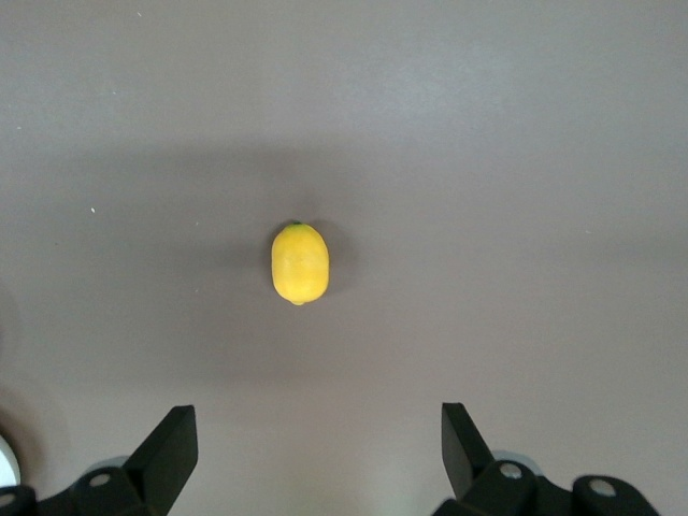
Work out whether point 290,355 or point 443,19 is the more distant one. point 290,355
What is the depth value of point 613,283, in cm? 49.2 cm
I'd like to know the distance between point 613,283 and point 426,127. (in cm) 29.3 cm
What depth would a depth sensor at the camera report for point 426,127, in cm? 43.8 cm
